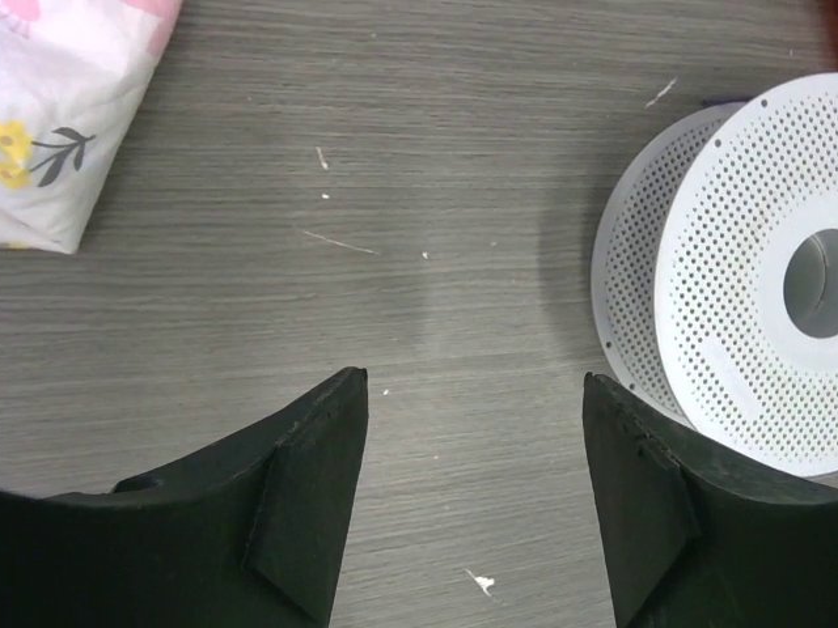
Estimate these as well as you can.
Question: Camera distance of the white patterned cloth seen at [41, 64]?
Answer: The depth is 20 cm.

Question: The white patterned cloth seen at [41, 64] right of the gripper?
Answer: Nope.

